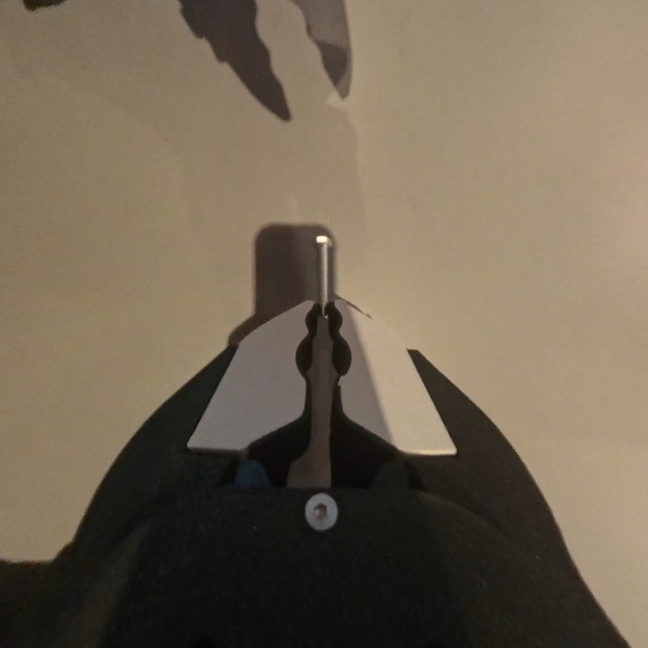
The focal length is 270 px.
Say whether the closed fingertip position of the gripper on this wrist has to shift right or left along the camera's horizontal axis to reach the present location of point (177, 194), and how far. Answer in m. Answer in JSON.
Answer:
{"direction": "left", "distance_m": 0.089}

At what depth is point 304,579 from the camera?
41mm

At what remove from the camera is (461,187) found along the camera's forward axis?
0.168 metres

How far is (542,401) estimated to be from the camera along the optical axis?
165mm

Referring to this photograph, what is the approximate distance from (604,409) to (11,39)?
427 mm

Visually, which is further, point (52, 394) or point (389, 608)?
point (52, 394)

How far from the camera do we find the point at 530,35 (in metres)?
0.170

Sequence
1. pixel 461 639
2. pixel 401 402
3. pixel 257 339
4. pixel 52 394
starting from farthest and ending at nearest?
pixel 52 394
pixel 257 339
pixel 401 402
pixel 461 639

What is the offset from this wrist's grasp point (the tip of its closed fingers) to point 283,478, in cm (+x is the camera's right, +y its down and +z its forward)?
(-2.4, 10.1, 1.7)

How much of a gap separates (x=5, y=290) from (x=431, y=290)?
25.8 centimetres

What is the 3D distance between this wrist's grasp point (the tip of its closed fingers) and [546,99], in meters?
0.193

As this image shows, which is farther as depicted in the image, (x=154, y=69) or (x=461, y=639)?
(x=154, y=69)

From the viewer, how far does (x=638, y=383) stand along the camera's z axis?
0.166 metres

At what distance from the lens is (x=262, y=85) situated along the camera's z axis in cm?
16.8

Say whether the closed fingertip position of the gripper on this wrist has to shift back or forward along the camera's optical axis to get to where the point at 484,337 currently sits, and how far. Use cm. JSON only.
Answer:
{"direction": "forward", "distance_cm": 2.3}

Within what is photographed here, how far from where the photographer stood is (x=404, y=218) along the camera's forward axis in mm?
167

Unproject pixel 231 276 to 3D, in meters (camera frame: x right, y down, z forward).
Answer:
(-0.057, -0.029, 0.166)

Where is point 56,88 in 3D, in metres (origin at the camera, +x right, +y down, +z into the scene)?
(-0.164, -0.144, 0.167)

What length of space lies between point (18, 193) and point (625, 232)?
37.2cm

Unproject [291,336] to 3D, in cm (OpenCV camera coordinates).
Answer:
(-1.2, 0.5, 10.0)

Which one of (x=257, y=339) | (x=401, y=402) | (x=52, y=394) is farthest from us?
(x=52, y=394)

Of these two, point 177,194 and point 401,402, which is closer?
point 401,402

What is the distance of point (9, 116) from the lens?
166mm

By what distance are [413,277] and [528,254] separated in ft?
0.237

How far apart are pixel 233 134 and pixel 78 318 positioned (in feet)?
0.479

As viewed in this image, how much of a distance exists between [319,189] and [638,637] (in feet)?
1.085

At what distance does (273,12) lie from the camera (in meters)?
0.169
